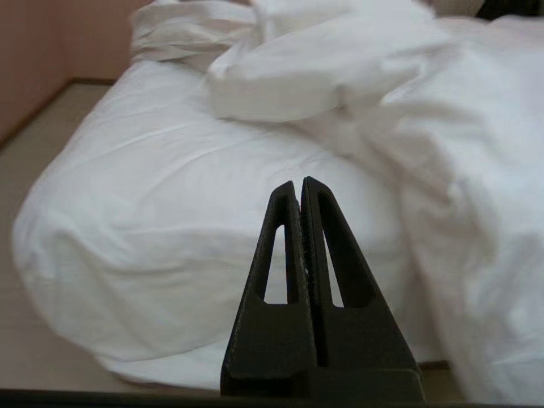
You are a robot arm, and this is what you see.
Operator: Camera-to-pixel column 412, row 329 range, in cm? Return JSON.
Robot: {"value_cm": 54.8}
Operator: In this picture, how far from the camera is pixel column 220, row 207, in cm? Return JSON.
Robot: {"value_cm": 47.0}
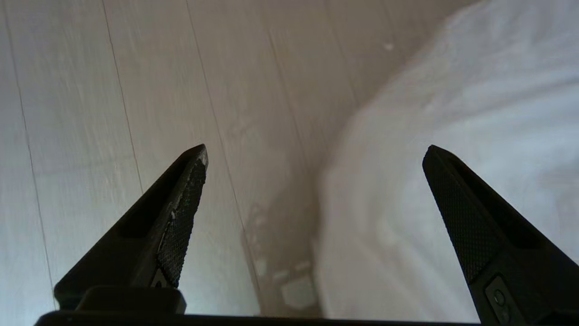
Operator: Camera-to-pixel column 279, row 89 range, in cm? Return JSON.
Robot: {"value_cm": 77.2}
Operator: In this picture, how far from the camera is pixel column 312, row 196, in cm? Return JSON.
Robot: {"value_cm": 73.9}
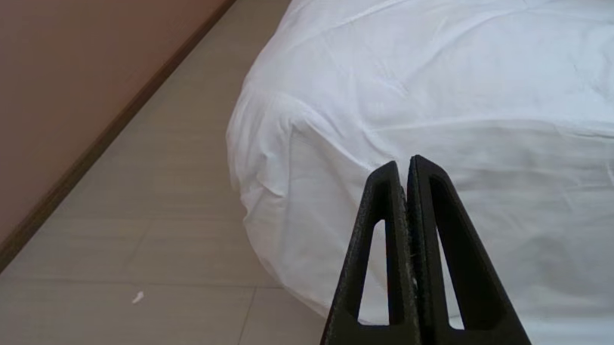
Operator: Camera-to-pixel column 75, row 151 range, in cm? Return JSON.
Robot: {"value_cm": 135.2}
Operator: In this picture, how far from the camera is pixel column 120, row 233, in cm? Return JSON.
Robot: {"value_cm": 115.2}
